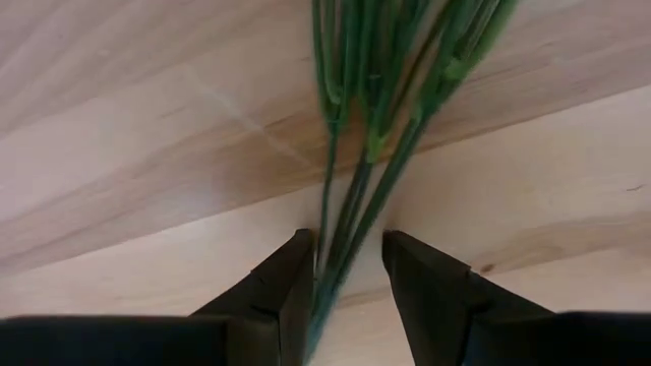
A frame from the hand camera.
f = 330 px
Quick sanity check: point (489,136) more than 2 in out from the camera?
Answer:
Yes
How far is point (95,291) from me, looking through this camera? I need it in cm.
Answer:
Approximately 13.5 cm
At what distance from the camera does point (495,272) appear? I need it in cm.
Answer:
Approximately 11.1 cm
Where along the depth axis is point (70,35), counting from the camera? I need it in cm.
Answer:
Approximately 10.0 cm
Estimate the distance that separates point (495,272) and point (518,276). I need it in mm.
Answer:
Approximately 7 mm
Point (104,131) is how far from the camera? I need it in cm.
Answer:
Approximately 10.9 cm
